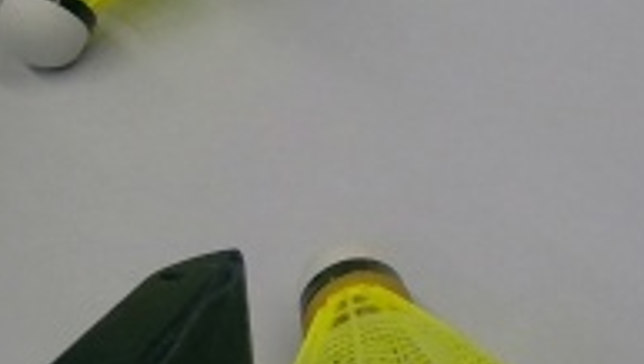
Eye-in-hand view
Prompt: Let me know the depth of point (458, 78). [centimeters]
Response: Approximately 26.8 cm

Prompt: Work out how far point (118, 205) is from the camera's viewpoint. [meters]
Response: Approximately 0.230 m

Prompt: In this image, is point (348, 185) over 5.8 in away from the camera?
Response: Yes

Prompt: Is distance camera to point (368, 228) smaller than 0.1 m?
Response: No

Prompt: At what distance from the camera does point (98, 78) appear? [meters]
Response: Approximately 0.275 m

